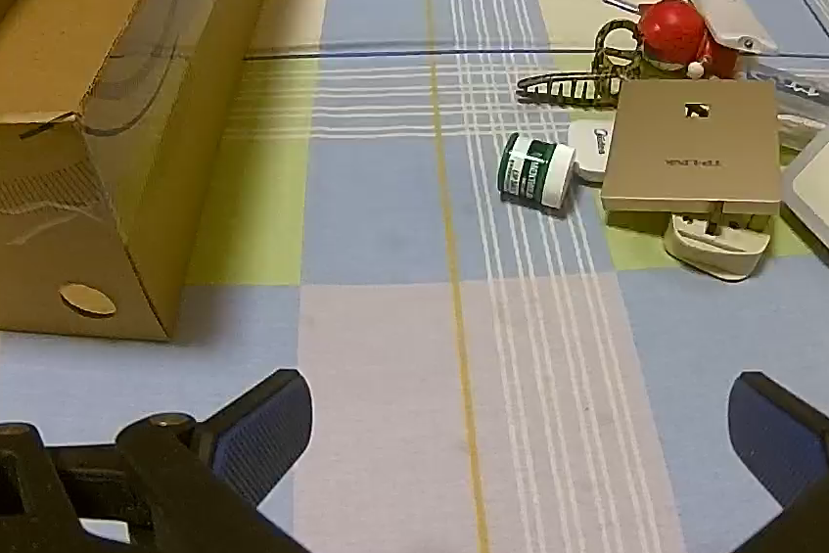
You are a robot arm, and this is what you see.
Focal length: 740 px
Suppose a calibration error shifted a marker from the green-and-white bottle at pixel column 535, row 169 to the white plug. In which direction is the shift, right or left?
right
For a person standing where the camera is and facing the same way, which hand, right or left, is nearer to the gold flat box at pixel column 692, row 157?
right
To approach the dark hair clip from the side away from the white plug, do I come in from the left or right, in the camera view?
left
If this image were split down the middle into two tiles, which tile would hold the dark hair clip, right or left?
right
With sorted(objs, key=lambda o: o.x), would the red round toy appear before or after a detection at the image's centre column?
after
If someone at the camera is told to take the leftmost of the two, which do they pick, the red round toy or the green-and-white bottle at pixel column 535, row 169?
the green-and-white bottle
